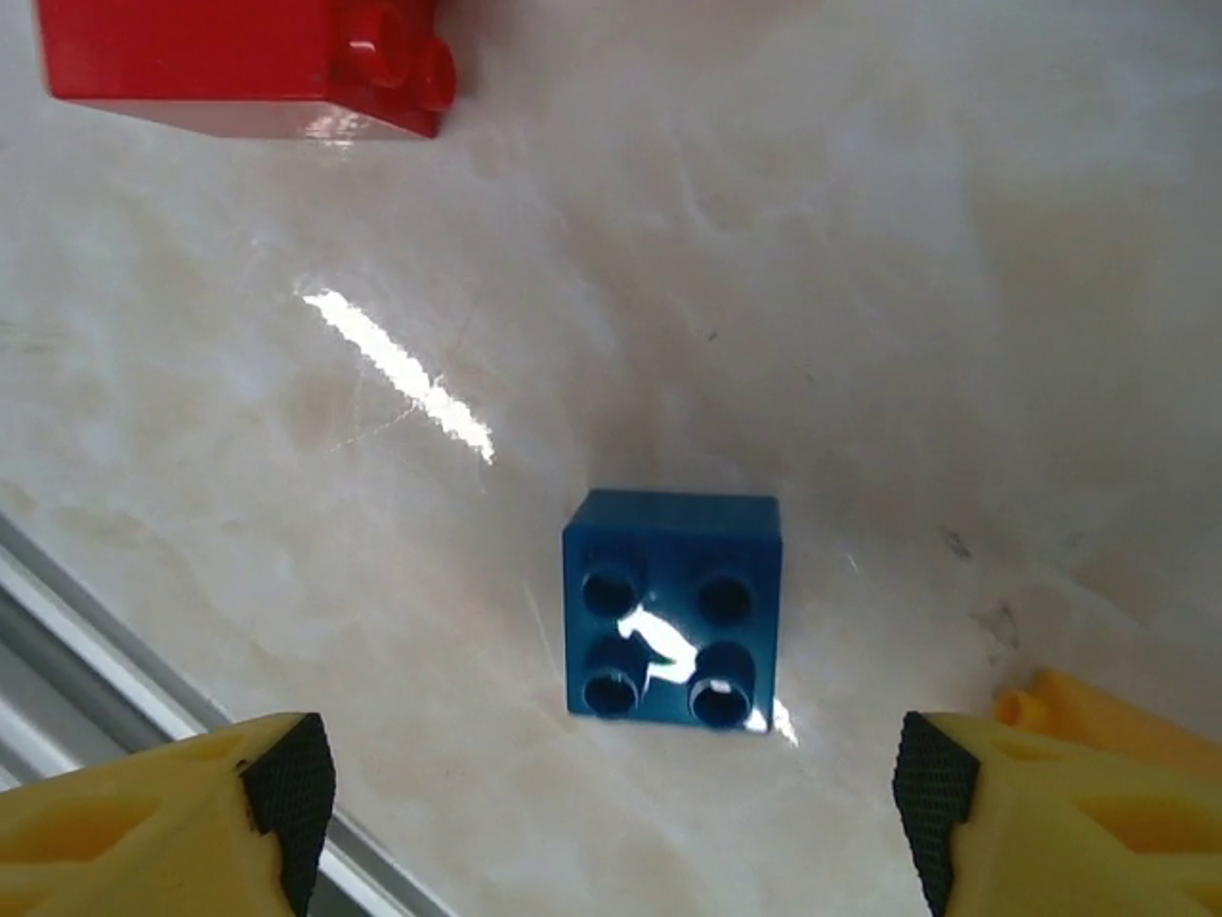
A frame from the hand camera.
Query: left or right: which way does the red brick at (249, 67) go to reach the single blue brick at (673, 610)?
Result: right
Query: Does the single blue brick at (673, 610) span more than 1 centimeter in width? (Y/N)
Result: Y
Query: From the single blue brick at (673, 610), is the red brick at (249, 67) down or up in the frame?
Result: up
